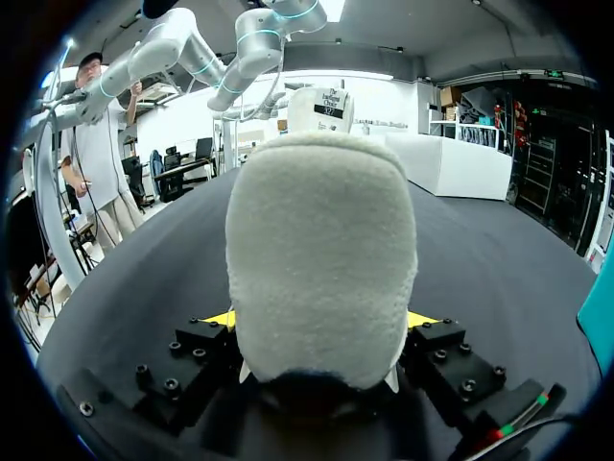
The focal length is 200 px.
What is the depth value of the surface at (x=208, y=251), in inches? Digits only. 8.8
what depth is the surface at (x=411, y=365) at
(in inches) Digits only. 2.8
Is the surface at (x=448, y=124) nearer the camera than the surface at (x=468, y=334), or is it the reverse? surface at (x=468, y=334)
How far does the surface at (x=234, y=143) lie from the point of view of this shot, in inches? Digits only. 72.4
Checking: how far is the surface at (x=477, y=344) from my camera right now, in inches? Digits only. 4.0
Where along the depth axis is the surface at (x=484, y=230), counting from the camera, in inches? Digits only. 10.2
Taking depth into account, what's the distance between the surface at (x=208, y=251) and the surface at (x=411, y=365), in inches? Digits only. 9.5
